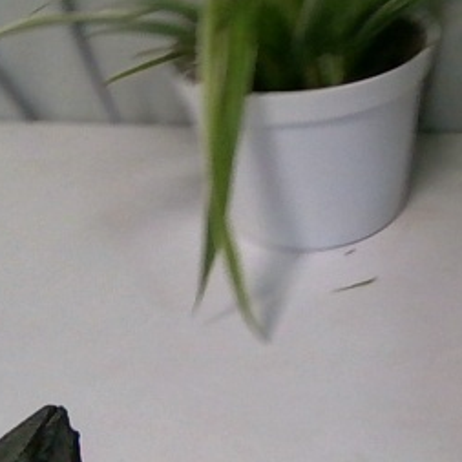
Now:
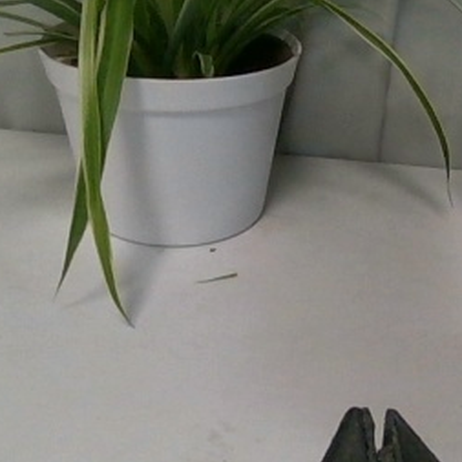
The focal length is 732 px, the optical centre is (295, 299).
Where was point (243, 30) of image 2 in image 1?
[374, 18]
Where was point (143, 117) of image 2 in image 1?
[270, 131]
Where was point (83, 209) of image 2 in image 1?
[212, 235]
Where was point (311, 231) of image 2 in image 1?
[454, 224]
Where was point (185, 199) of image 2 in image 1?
[319, 205]
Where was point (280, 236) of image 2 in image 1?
[420, 232]
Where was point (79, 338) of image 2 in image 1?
[218, 357]
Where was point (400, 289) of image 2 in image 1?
out of view
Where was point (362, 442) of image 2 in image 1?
on the gripper
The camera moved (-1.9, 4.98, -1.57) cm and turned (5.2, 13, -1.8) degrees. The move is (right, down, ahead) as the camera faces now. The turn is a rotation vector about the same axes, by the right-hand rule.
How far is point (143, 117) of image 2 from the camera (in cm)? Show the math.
In image 1: (270, 131)
Lens distortion: small
Without the rotation = (270, 131) rotated by (-5.2, -13, 1.8) degrees = (106, 192)
Parallax in y = 192 - 117 = 75 px
Pixels from centre = 192 - 299 = -107 px
Depth = (focal length × move down - pixels from centre × move ahead) / parallax = (732 × 4.98 - (-107) × (-1.57)) / 75 = (3645.36 - 167.99) / 75 = 3477.37 / 75 = 46.4 cm
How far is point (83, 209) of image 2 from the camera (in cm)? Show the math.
In image 1: (212, 235)
Lens distortion: small
Without the rotation = (212, 235) rotated by (-5.2, -13, 1.8) degrees = (38, 295)
Parallax in y = 295 - 209 = 86 px
Pixels from centre = 295 - 299 = -4 px
Depth = (focal length × move down - pixels from centre × move ahead) / parallax = (732 × 4.98 - (-4) × (-1.57)) / 86 = (3645.36 - 6.28) / 86 = 3639.08 / 86 = 42.3 cm
